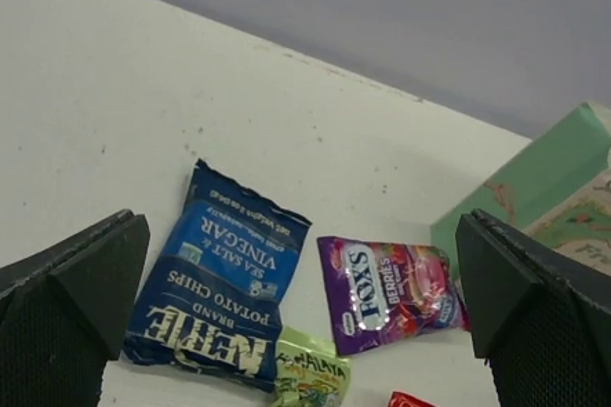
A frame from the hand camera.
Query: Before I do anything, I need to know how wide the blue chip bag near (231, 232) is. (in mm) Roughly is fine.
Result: Around 130 millimeters across.
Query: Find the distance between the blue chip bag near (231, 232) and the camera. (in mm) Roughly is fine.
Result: The depth is 544 millimeters.
